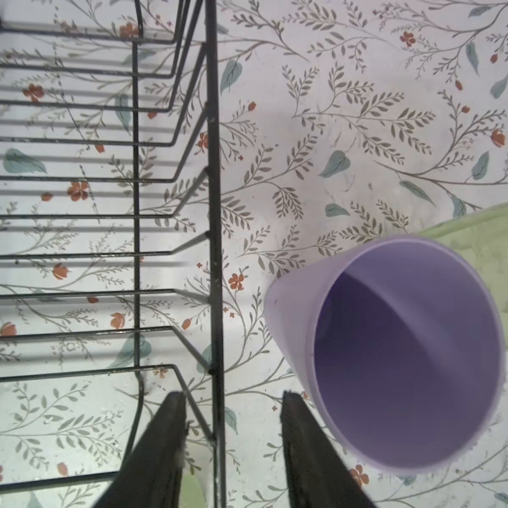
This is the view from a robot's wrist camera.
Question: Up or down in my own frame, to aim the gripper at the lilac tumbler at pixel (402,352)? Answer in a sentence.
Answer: The gripper should go down.

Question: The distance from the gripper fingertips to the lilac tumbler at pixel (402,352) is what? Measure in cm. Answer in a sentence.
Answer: It measures 12.2 cm.

